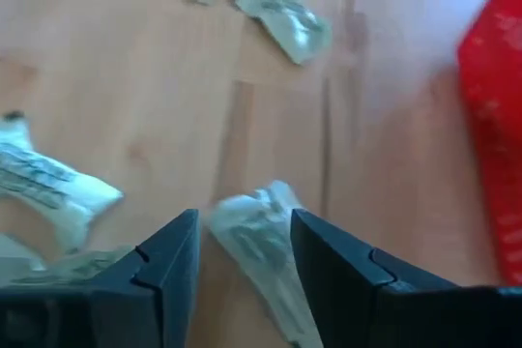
| TCP aim correction toward the red basket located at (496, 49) | Right: 4.2 inches, up: 2.3 inches. |
